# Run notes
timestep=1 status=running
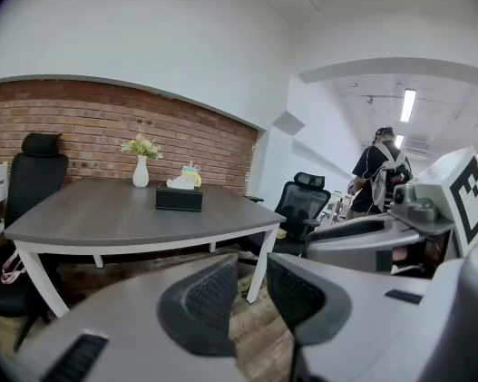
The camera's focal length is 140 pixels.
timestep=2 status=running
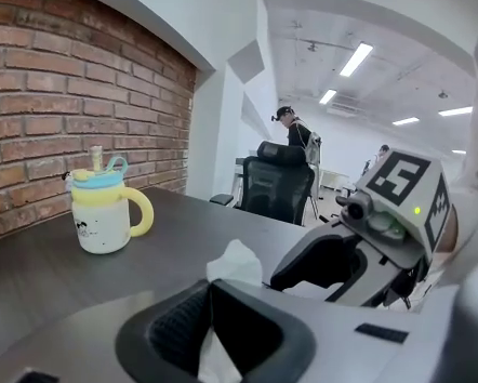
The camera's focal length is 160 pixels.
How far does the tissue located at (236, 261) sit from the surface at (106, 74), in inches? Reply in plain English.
The real-world distance between the surface at (106, 74) and the tissue located at (236, 261) is approximately 26.2 inches.
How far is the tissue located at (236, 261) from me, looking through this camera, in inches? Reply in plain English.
The range from the camera to the tissue located at (236, 261) is 4.3 inches.
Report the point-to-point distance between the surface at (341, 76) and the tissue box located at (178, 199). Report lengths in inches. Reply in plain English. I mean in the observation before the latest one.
The distance from the surface at (341, 76) to the tissue box located at (178, 199) is 71.0 inches.
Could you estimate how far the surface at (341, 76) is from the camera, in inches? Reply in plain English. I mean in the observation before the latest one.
Relative to the camera, the surface at (341, 76) sits at a depth of 36.1 inches.
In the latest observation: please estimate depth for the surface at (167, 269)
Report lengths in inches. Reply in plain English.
The camera is separated from the surface at (167, 269) by 10.6 inches.
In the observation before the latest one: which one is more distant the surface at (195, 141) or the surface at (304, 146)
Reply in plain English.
Of the surface at (195, 141) and the surface at (304, 146), the one farther from the camera is the surface at (304, 146).
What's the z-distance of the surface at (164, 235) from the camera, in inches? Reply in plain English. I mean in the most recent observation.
The estimated depth of the surface at (164, 235) from the camera is 14.7 inches.
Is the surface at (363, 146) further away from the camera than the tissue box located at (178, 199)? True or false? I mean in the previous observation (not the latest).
True.
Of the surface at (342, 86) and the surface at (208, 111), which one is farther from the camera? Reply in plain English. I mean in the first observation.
Of the surface at (208, 111) and the surface at (342, 86), the more remote from the camera is the surface at (342, 86).
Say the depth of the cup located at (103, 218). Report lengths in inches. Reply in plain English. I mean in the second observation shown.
Relative to the camera, the cup located at (103, 218) sits at a depth of 9.2 inches.
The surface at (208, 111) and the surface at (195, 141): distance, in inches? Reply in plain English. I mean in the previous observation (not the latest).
Between the surface at (208, 111) and the surface at (195, 141), the distance is 11.6 inches.
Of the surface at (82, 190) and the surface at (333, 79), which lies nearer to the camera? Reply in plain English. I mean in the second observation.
Of the surface at (82, 190) and the surface at (333, 79), nearest the camera position is the surface at (82, 190).
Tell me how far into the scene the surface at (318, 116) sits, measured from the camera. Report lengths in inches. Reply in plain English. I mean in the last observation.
In camera coordinates, the surface at (318, 116) has a depth of 195.3 inches.
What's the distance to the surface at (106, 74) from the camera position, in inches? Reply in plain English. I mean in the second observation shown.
Looking through the camera, the surface at (106, 74) is about 14.5 inches away.
